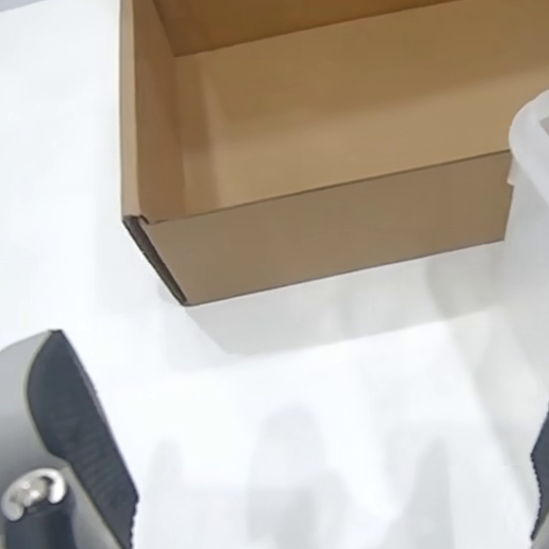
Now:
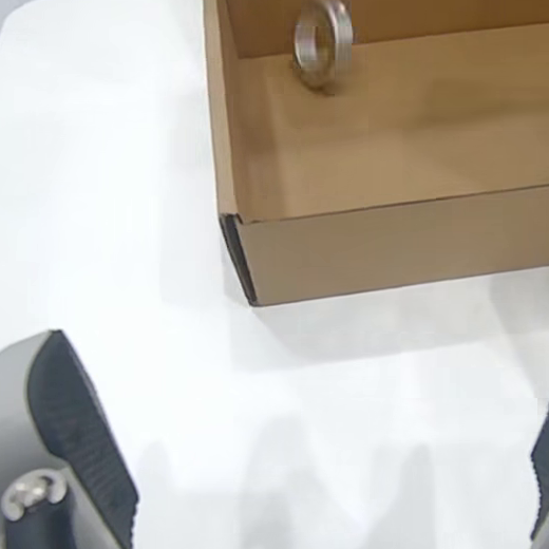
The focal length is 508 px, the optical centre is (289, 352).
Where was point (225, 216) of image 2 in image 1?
[129, 218]
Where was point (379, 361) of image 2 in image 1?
[315, 354]
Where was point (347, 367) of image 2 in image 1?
[283, 363]
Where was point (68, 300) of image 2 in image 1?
[7, 315]
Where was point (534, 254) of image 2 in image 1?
[468, 233]
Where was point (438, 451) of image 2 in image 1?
[375, 441]
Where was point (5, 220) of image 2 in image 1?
out of view
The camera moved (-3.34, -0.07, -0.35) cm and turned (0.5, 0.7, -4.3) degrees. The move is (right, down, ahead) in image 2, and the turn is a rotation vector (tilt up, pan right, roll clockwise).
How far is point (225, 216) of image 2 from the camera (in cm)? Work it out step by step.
Match in image 1: (129, 218)
Lens distortion: small
With the camera's turn undone = (129, 218) rotated by (-0.5, -0.7, 4.3) degrees = (133, 210)
Disparity in x = 133 - 225 = -92 px
Pixels from centre = 133 - 289 = -156 px
Depth = (focal length * move right - pixels from centre * move ahead) / disparity = (508 * (-3.34) - (-156) * (-0.35)) / (-92) = (-1696.72 - 54.6) / (-92) = -1751.32 / (-92) = 19.0 cm
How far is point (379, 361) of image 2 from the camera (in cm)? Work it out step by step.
Match in image 1: (315, 354)
Lens distortion: small
With the camera's turn undone = (315, 354) rotated by (-0.5, -0.7, 4.3) degrees = (308, 360)
Disparity in x = 308 - 379 = -71 px
Pixels from centre = 308 - 289 = 19 px
Depth = (focal length * move right - pixels from centre * move ahead) / disparity = (508 * (-3.34) - 19 * (-0.35)) / (-71) = (-1696.72 - (-6.65)) / (-71) = -1690.07 / (-71) = 23.8 cm
